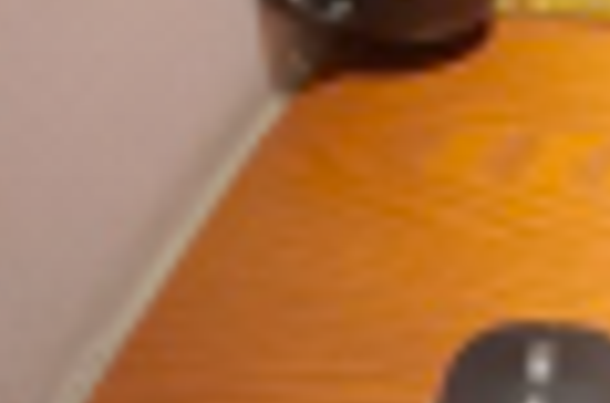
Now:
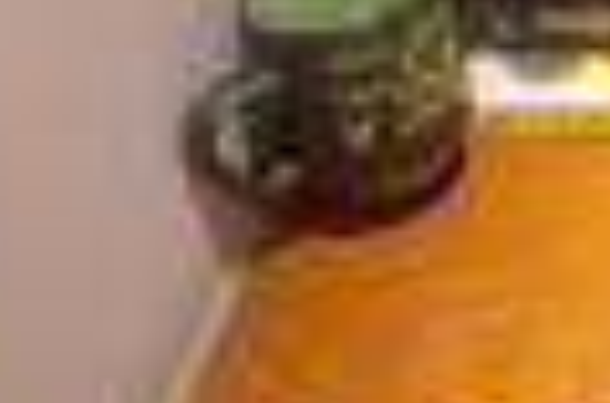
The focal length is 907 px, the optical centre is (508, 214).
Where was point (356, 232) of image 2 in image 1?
[390, 75]
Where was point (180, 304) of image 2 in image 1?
[236, 103]
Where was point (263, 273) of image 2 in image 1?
[306, 101]
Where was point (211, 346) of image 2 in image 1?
[256, 148]
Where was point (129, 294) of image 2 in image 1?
[198, 69]
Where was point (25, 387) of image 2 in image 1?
[109, 95]
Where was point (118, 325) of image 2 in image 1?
[187, 89]
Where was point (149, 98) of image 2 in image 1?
out of view
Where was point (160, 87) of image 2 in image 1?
out of view
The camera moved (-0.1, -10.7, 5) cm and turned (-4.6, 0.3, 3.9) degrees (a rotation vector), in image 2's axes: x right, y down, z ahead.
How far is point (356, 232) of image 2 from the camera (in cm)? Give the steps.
Match in image 1: (390, 75)
Lens distortion: small
Corrected for the turn = (390, 75) rotated by (4.6, -0.3, -3.9) degrees = (371, 8)
Disparity in y = 8 - 232 = -224 px
Pixels from centre = 8 - 214 = -206 px
Depth = (focal length * move down - pixels from centre * move ahead) / disparity = (907 * (-10.7) - (-206) * 5) / (-224) = (-9704.9 - (-1030)) / (-224) = -8674.9 / (-224) = 38.7 cm
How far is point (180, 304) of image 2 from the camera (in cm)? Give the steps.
Match in image 1: (236, 103)
Lens distortion: too large to triangulate
Depth by eye ≈ 33.1 cm
